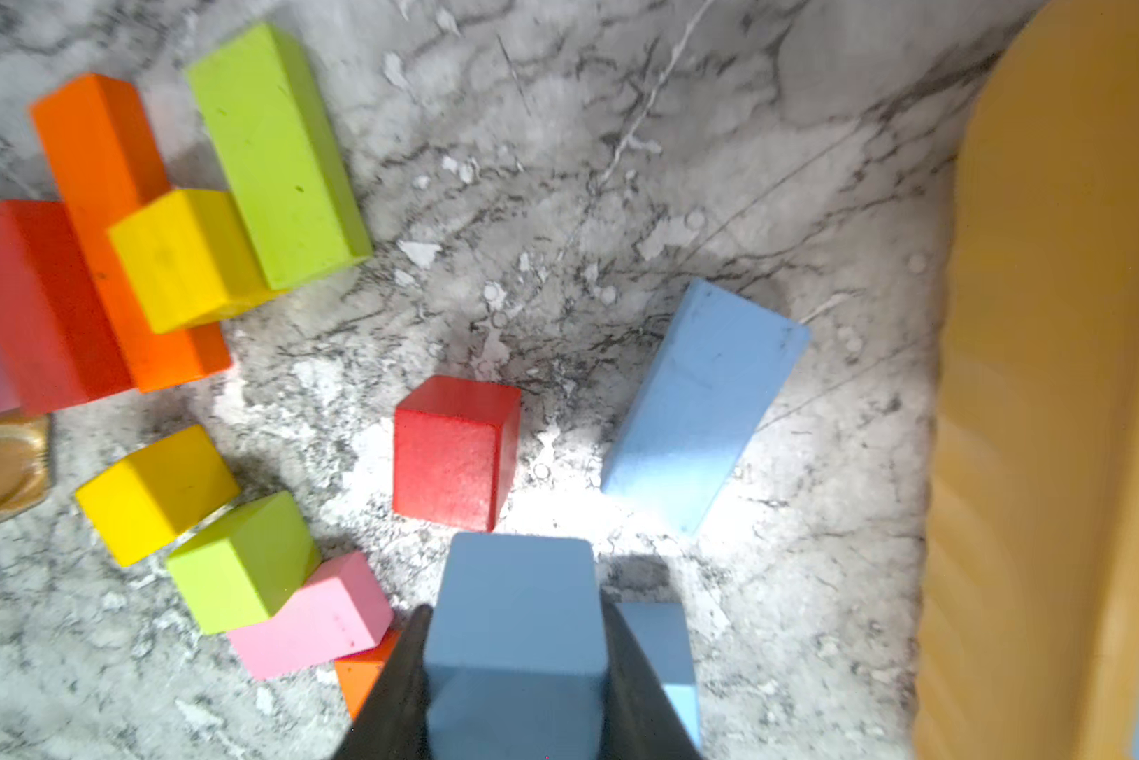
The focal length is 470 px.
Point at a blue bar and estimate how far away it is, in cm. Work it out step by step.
Pixel: (698, 402)
Edge pixels: (651, 507), (754, 302)
Apparent size = sqrt((754 - 651)^2 + (507 - 302)^2) = 229 px
Actual size: about 5.7 cm
Distance from the camera = focal length * actual size / apparent size = 470 * 5.7 / 229 = 11.7 cm
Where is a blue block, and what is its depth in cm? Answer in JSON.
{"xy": [517, 686], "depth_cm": 7.4}
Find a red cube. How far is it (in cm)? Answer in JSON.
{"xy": [454, 453], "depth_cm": 12.4}
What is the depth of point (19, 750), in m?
0.26
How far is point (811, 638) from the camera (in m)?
0.14
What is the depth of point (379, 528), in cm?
17.2
